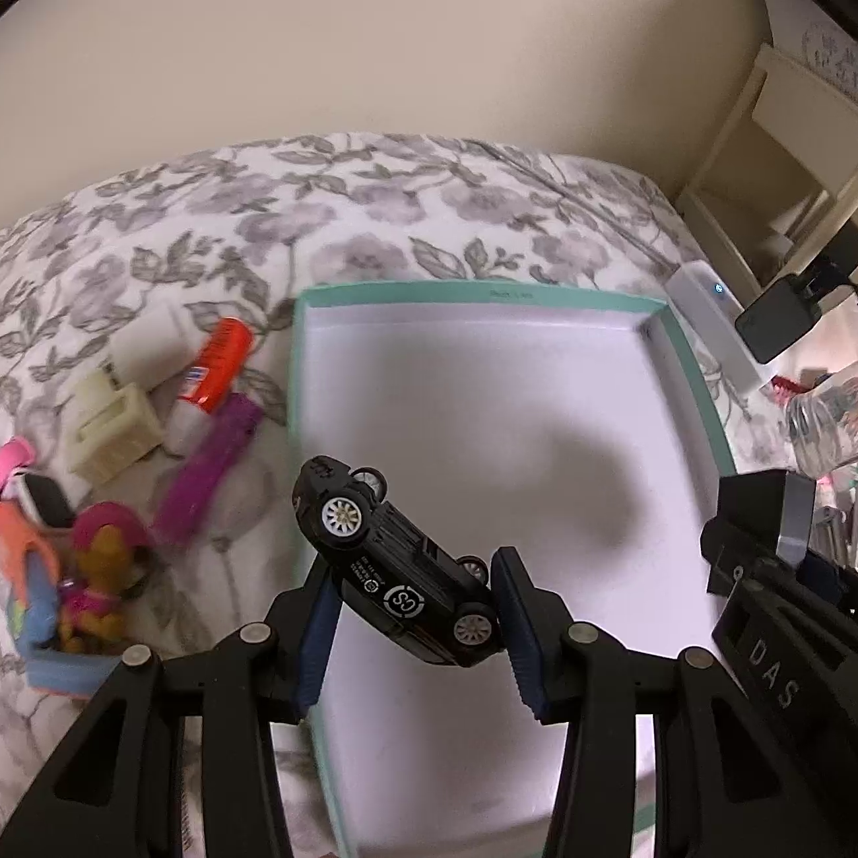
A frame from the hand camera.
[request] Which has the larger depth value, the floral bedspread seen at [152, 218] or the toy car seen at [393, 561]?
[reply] floral bedspread
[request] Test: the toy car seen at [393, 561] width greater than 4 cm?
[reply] no
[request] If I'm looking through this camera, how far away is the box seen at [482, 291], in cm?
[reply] 21
